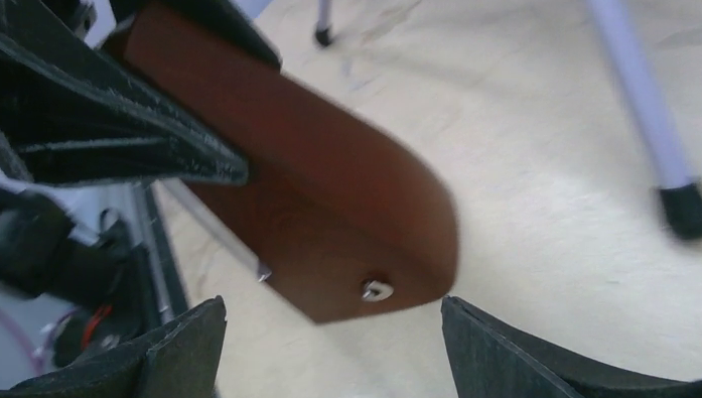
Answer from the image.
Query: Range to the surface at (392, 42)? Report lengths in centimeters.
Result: 41.7 cm.
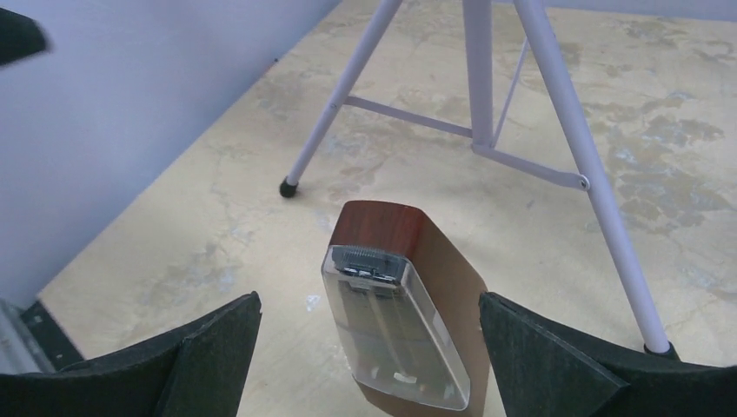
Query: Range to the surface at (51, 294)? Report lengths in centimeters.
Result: 46.7 cm.
